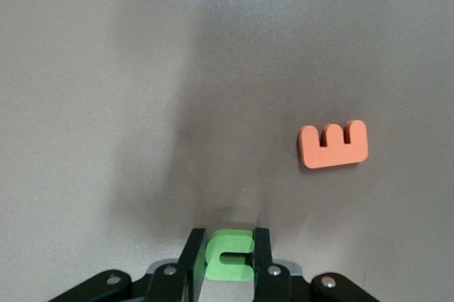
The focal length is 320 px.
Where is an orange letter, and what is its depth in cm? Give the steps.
Location: (334, 144)
Opposite edges: (298, 149), (367, 140)
Size in the image = sqrt((367 - 298)^2 + (149 - 140)^2) = 70 px
Physical size: about 3.3 cm
Depth = focal length * physical size / size in the image = 320 * 3.3 / 70 = 15.1 cm
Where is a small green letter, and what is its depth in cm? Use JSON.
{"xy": [225, 243], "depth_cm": 15.3}
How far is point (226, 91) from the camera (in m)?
0.154
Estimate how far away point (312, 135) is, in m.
0.150
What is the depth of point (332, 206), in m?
0.161
